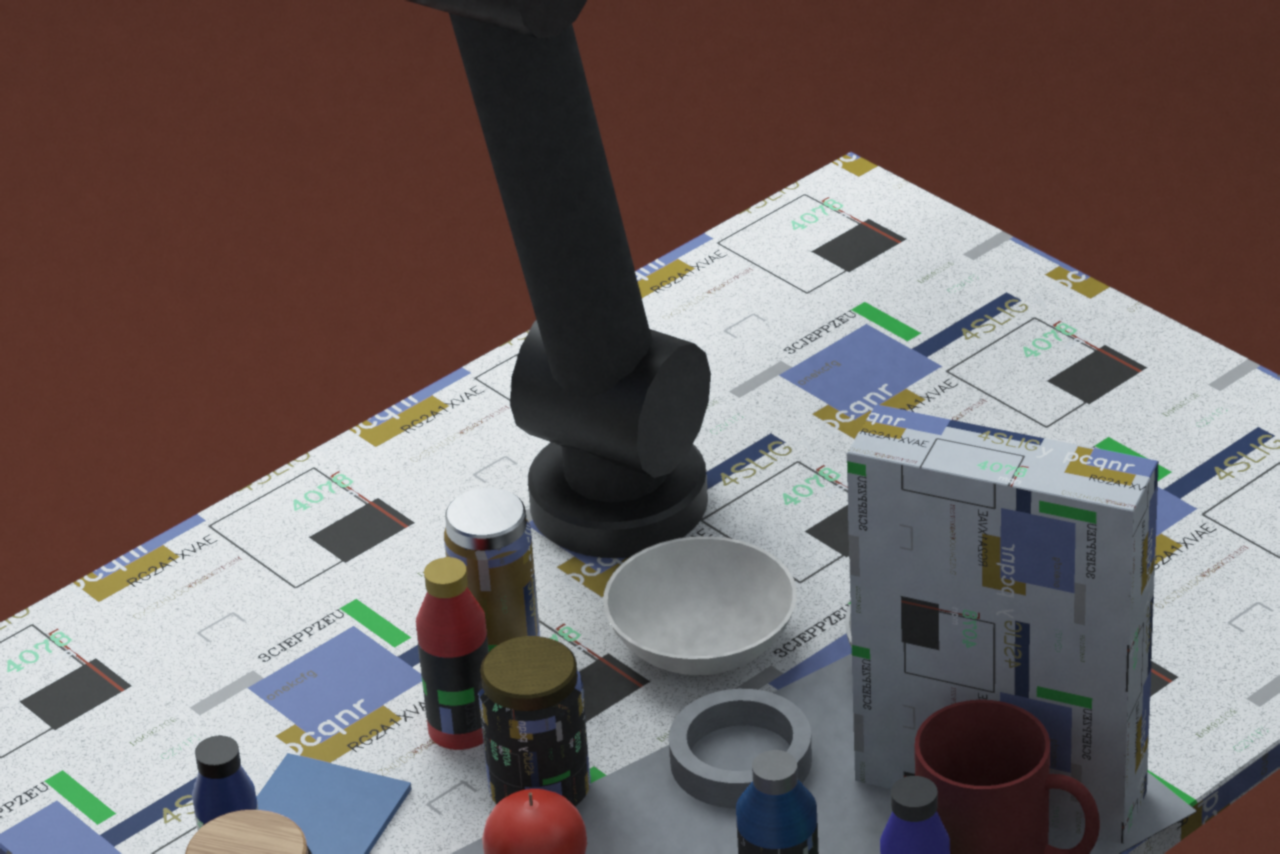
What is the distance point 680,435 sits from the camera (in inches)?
112.76

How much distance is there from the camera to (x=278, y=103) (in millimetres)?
5268

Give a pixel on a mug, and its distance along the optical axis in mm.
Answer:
[996, 779], 2593 mm

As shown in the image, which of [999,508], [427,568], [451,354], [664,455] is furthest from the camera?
[451,354]

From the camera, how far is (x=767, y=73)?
5263 millimetres

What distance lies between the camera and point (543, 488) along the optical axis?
290.2 centimetres

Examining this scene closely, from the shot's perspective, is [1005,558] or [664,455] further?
[664,455]

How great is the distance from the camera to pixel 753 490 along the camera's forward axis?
2.943 metres

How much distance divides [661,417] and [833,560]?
0.573 ft

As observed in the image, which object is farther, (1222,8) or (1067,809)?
(1222,8)

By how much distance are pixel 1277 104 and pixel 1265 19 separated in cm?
22.7

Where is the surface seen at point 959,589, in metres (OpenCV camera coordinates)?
(0.214, 0.109, 2.522)

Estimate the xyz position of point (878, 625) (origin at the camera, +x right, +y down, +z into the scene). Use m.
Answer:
(0.163, 0.135, 2.569)

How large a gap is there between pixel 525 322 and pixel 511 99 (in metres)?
2.215

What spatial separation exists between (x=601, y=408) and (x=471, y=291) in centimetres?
206.9

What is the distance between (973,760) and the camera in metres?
2.585

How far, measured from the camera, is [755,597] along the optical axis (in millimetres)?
2812

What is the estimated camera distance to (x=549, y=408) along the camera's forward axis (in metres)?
2.841
